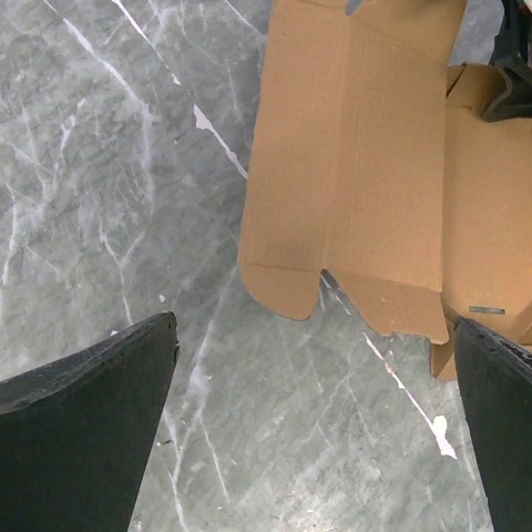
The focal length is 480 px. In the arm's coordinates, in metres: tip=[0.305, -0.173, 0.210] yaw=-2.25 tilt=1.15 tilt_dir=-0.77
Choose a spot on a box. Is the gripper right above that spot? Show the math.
Box: at (421, 200)
Spot straight below the gripper: (264, 361)
Offset right in the picture ~ 0.094 m
Offset up in the picture ~ 0.104 m
Picture right, in the arm's axes = (cos(yaw), sin(yaw)) = (cos(-2.25), sin(-2.25)) = (-0.628, -0.778)
Picture up, in the arm's axes = (-sin(yaw), cos(yaw)) = (0.778, -0.628)
Move = offset right * picture right + offset up * picture up = 0.094 * (-0.628, -0.778) + 0.104 * (0.778, -0.628) = (0.022, -0.138) m
Goal = tip + move = (0.305, -0.173) + (0.022, -0.138) = (0.327, -0.311) m
Distance to move = sqrt(0.022**2 + (-0.138)**2) = 0.140 m
Lined up (within 0.02 m)? 0.140 >= 0.02, so no
